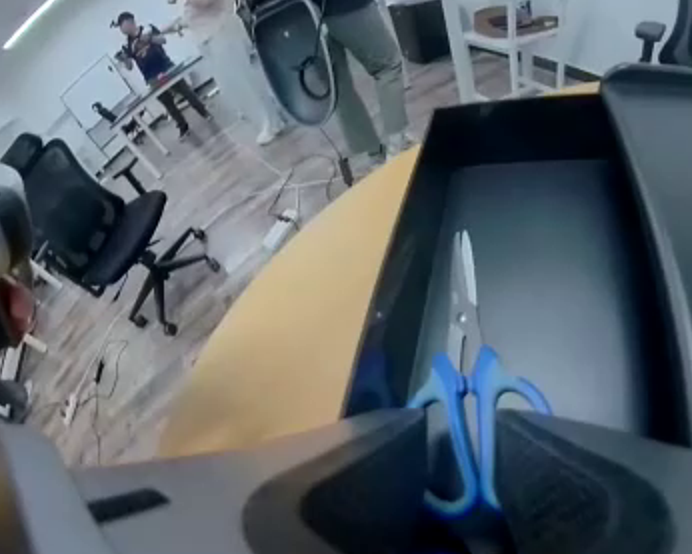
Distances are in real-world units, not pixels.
Prompt: Report the point-to-point distance between the point at (689,25) and the point at (217,183).
Response: It's about 2.881 metres.

Prompt: Report the point-to-point distance between the point at (375,191) and the point at (579,399).
Response: It's about 0.205 metres.

Prompt: Report the point-to-point distance between the point at (587,175) and the point at (377,347).
Response: It's about 0.172 metres.

Prompt: Please tell me the depth of the point at (579,399) as seen from the camera.
Response: Somewhere near 0.098 metres.

Prompt: am i right that the point at (217,183) is further from camera than the point at (603,111)
Return a boolean.
Response: true

Prompt: What's the camera's distance to the point at (587,175)?
Response: The point at (587,175) sits about 0.147 metres away.

Prompt: quick q: the point at (375,191) under 0.5 metres from the cam? Return a boolean.
Response: true

